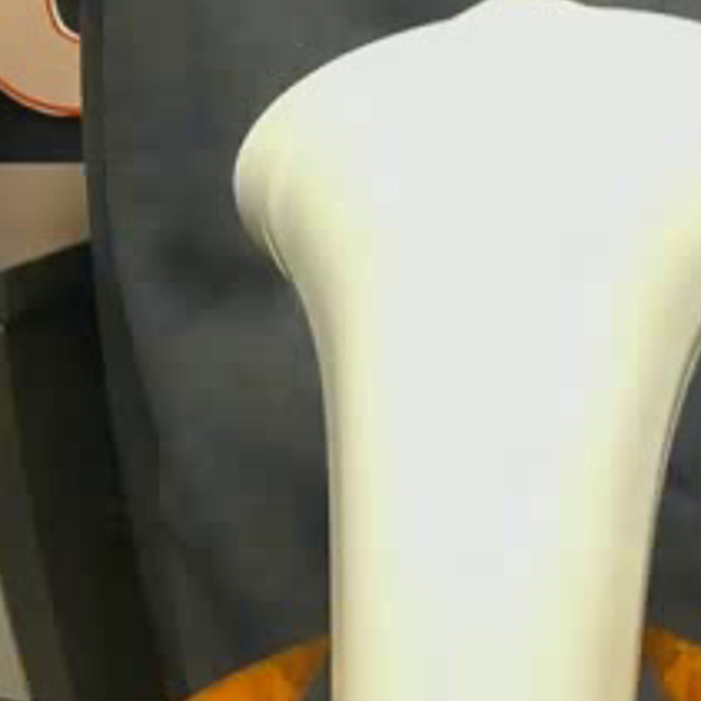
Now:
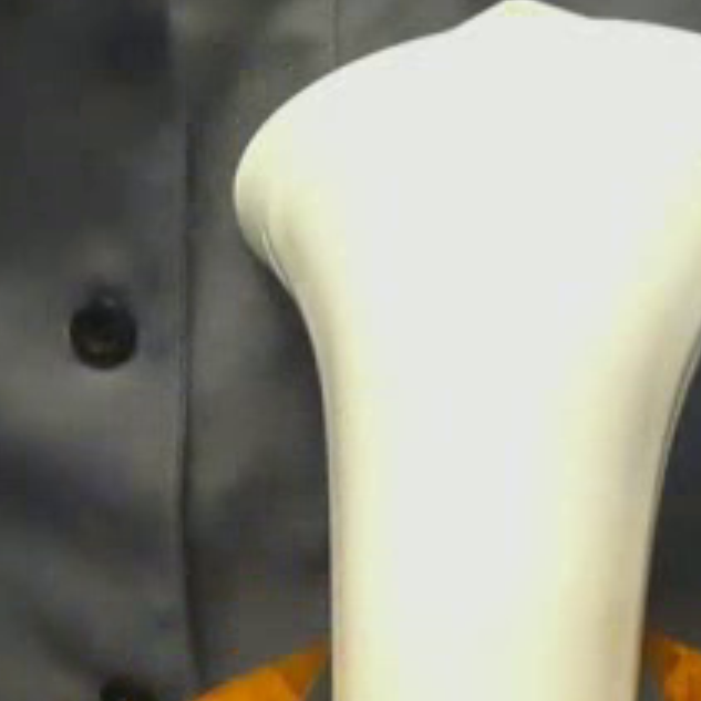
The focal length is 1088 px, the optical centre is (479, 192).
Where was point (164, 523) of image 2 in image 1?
out of view
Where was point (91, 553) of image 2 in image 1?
out of view
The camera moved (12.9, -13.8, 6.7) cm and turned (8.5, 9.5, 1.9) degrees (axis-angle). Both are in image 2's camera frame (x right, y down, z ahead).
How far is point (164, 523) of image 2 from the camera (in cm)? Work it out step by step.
Same point in image 1: out of view, so can't triangulate
Estimated depth ≈ 21.4 cm
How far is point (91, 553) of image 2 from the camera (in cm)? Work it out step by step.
Same point in image 1: out of view, so can't triangulate
Estimated depth ≈ 21.5 cm
